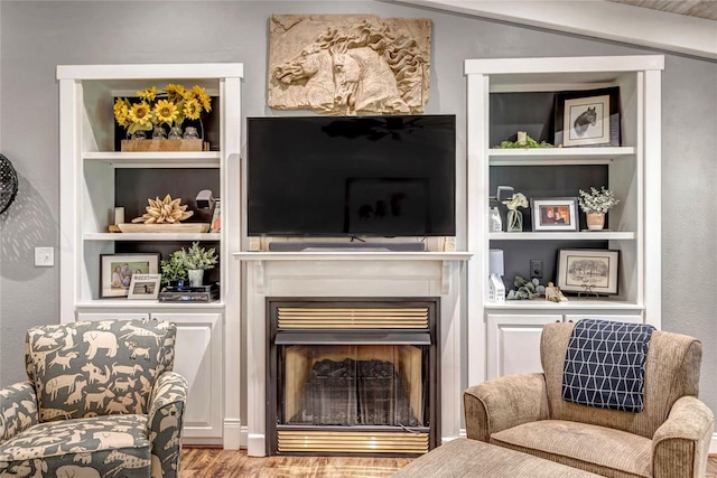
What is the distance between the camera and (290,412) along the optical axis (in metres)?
3.03

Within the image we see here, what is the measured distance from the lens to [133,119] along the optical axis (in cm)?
311

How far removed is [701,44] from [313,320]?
8.81ft

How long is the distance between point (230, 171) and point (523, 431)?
2070mm

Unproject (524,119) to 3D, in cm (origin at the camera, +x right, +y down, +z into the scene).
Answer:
(105, -76, 337)

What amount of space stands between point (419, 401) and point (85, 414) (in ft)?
5.58

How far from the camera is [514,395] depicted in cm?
230

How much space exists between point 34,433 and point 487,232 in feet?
7.95

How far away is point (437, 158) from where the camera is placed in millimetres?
2979

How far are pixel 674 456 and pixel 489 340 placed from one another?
4.40 ft

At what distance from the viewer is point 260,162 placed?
3006mm

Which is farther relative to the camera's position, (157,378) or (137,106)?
(137,106)

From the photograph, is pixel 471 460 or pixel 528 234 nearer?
pixel 471 460

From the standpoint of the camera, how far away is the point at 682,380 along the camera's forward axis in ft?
7.11

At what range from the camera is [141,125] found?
124 inches

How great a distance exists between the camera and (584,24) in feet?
9.87

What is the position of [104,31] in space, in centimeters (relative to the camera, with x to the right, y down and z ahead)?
(-151, -123, 316)

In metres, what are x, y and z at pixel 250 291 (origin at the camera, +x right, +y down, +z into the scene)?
(-0.62, 0.30, 3.02)

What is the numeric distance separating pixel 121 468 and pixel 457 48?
2692 millimetres

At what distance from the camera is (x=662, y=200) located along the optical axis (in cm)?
306

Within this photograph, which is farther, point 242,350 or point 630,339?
point 242,350

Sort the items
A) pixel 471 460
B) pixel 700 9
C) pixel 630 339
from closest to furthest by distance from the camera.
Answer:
pixel 471 460, pixel 630 339, pixel 700 9

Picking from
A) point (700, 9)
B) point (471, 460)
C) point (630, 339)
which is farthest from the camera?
point (700, 9)
